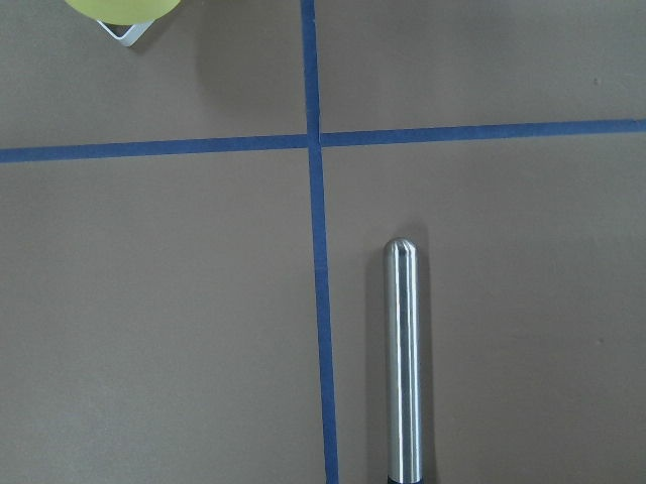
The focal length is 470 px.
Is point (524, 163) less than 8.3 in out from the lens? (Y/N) N.
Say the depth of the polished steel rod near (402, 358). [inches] Approximately 13.3 in.
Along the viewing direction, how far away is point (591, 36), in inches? Approximately 13.1 in.
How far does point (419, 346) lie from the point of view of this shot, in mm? Approximately 346 mm.
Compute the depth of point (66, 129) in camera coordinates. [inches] Approximately 13.1 in.
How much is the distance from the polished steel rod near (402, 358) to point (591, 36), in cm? Approximately 26.7 cm.
